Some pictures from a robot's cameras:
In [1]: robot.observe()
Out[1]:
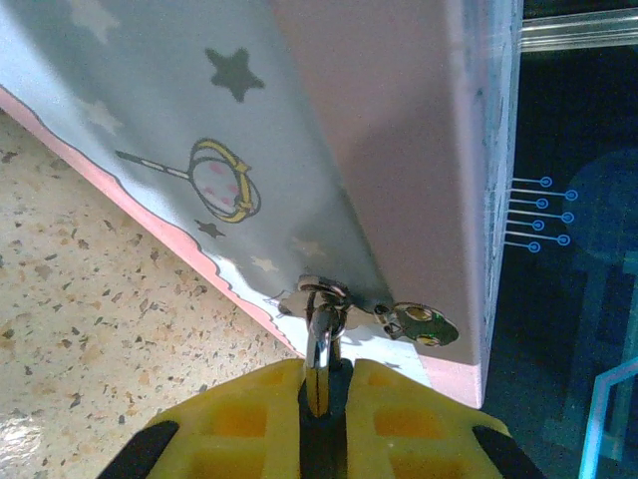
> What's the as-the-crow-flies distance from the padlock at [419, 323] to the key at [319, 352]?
0.021 metres
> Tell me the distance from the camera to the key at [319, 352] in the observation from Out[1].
0.074 metres
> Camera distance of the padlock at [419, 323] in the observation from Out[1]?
0.078 metres
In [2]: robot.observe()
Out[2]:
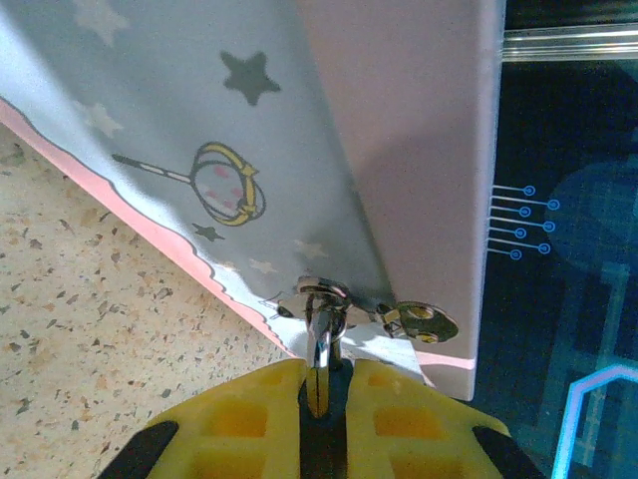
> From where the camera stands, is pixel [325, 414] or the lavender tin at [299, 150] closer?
The lavender tin at [299, 150]
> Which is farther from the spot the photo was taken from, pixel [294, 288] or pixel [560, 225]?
Pixel [560, 225]
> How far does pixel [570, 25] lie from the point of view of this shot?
0.626 metres
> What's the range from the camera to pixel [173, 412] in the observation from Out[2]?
0.066 metres
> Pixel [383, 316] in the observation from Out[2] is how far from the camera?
0.082 metres
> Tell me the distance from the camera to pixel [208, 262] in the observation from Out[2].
0.094 metres
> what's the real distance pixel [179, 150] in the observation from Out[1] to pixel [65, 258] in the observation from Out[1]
0.053 metres
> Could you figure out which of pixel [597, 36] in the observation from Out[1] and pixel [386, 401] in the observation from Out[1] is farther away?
Pixel [597, 36] in the observation from Out[1]
